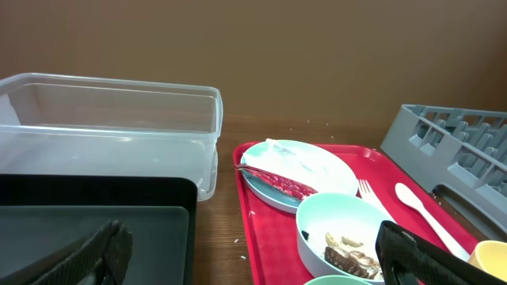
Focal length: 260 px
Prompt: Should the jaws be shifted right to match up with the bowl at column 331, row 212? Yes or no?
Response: Yes

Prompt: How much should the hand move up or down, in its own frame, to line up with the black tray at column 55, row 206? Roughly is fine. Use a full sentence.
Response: In the gripper frame, the vertical correction needed to align with the black tray at column 55, row 206 is 133 millimeters down.

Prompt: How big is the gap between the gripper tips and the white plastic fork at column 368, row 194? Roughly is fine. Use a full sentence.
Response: From the end effector fingertips to the white plastic fork at column 368, row 194 it is 357 millimeters.

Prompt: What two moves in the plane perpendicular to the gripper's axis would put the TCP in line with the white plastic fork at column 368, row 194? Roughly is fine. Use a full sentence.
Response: The in-plane displacement from the gripper axis to the white plastic fork at column 368, row 194 amounts to 179 millimeters to the right and 175 millimeters down.

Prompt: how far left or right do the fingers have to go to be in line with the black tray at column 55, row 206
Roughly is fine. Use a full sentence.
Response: The off-center distance of the black tray from the gripper centerline is 241 millimeters to the left.

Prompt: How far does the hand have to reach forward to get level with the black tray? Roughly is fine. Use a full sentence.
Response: The axial distance from the jaws to the black tray is 173 millimeters.

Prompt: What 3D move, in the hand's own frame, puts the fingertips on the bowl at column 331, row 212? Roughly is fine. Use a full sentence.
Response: The fingertips will meet the bowl at column 331, row 212 after a gripper-frame move of 99 millimeters to the right, 151 millimeters down and 184 millimeters forward.

